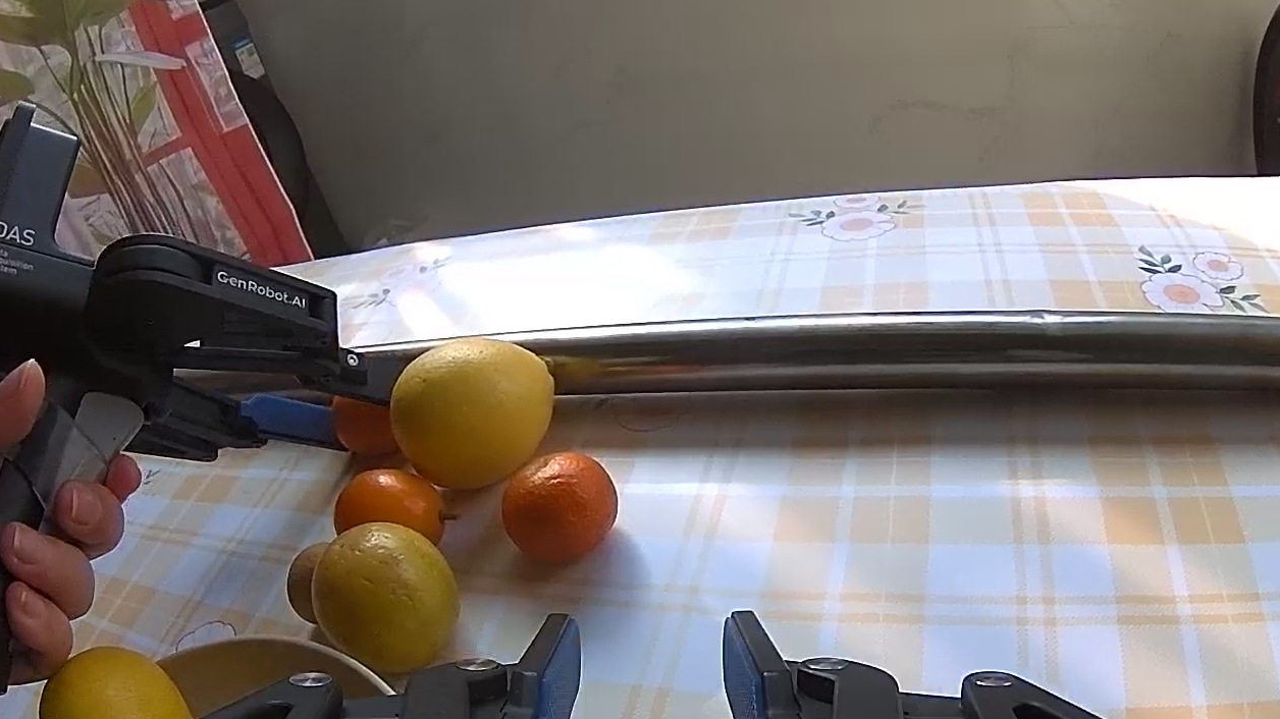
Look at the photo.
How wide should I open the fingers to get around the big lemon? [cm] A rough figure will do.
6
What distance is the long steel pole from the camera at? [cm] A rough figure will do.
25
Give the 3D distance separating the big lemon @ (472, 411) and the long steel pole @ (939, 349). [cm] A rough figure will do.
17
